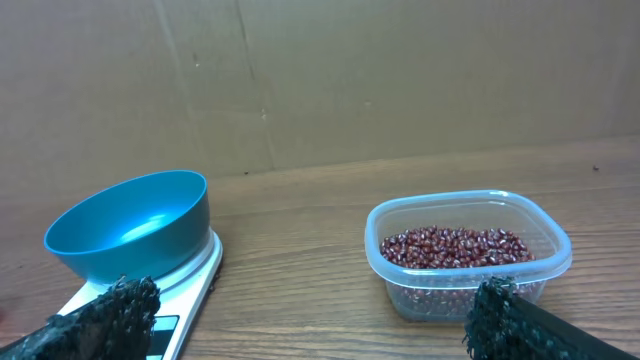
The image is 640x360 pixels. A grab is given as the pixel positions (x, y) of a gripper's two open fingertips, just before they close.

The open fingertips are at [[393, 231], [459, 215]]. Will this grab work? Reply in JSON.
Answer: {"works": false, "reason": "too_narrow"}

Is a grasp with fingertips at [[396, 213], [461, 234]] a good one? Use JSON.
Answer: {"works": true}

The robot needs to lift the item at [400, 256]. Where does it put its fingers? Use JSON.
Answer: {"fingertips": [[506, 284], [524, 314]]}

